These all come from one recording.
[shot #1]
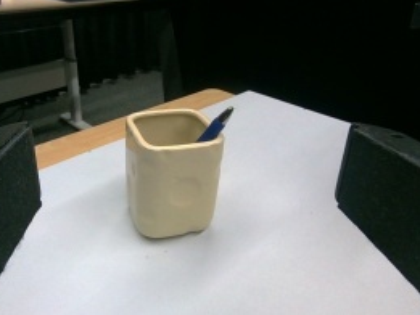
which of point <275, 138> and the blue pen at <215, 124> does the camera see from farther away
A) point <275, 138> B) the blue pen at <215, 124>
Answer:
A
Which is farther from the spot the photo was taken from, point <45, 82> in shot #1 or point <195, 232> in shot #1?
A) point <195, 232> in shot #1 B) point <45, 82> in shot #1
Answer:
B
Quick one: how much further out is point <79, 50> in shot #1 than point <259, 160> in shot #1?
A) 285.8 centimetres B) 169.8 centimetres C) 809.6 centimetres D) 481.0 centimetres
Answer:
B
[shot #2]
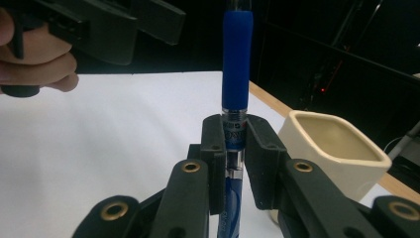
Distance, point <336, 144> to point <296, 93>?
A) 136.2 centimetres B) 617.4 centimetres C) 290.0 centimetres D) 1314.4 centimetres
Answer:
A
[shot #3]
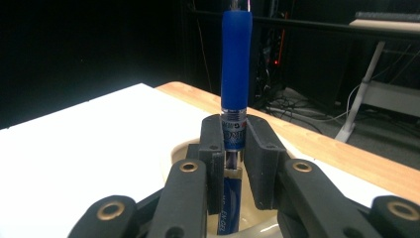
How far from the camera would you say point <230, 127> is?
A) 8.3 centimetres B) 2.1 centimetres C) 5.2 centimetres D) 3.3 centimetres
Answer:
A
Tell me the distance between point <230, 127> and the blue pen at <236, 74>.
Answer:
2.0 centimetres.
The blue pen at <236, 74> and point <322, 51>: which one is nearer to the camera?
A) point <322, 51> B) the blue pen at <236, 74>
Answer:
B
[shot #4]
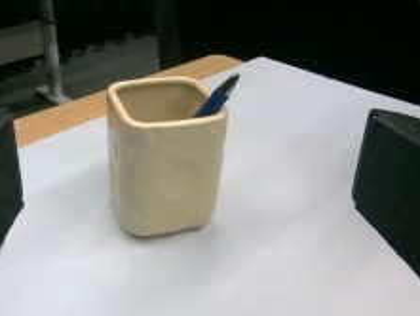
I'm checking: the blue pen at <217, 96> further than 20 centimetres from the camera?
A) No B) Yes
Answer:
B
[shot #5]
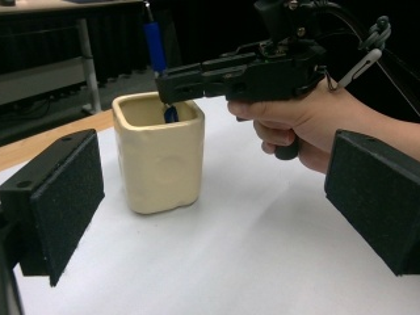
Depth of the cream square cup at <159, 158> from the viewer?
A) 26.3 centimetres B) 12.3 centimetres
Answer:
A
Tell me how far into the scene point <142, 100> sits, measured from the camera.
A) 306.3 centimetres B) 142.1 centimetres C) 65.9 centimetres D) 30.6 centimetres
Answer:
D
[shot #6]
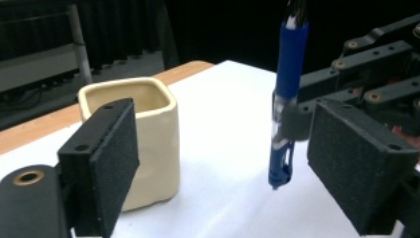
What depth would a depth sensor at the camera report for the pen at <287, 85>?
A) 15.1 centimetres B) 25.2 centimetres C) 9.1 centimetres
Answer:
A
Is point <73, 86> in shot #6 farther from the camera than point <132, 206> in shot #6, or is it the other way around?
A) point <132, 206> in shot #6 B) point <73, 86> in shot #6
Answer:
B
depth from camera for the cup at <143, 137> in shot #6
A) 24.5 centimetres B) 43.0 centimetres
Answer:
A
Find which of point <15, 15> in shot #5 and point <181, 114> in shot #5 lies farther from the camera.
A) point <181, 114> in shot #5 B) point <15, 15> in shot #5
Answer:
B
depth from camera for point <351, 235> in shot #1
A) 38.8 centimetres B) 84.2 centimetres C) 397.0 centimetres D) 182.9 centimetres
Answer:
A
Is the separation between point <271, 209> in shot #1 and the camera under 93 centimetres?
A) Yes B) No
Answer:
A
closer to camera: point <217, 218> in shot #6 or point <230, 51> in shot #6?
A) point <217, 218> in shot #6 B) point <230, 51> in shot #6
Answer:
A
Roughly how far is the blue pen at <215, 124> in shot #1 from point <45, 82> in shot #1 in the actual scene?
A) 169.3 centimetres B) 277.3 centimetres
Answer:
A
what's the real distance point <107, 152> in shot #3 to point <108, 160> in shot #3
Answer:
1.8 centimetres.
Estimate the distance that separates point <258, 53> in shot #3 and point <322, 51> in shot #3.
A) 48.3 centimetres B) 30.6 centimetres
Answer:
A
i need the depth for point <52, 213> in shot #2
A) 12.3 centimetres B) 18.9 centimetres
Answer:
B
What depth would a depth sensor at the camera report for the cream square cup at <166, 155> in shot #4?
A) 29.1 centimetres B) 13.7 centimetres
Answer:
A
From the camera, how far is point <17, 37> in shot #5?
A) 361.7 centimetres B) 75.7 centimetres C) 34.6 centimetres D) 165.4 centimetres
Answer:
D
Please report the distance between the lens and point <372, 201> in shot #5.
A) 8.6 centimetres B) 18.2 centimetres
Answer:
A
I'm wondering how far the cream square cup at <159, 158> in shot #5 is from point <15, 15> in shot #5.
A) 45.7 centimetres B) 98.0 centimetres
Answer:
B
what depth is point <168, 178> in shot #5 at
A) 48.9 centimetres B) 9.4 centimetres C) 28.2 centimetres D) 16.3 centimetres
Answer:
C
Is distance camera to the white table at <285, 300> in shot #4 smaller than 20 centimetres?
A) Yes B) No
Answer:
B
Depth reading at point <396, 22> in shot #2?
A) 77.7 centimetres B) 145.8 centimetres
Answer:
B
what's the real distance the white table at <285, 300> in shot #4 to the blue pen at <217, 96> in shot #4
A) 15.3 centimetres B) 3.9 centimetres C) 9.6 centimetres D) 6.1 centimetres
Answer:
A
